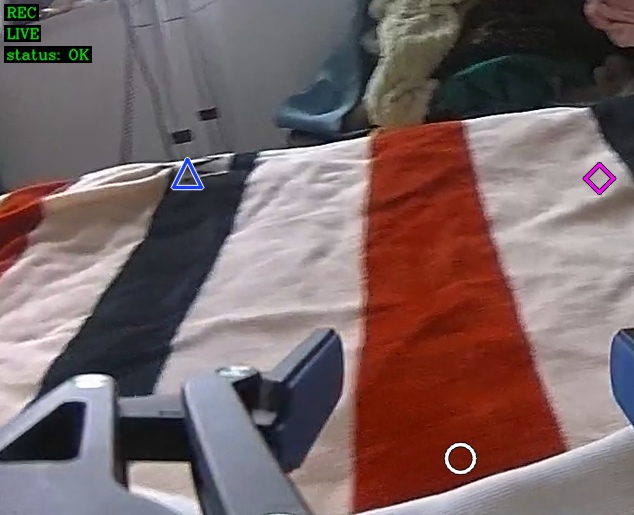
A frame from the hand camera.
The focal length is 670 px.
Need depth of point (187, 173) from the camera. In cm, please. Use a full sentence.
The z-distance from the camera to point (187, 173) is 66.3cm.

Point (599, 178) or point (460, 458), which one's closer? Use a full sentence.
Of point (460, 458) and point (599, 178), nearest the camera position is point (460, 458).

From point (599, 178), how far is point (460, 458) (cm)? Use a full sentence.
Measured in 3D, the distance from point (599, 178) to point (460, 458) is 30.0cm.

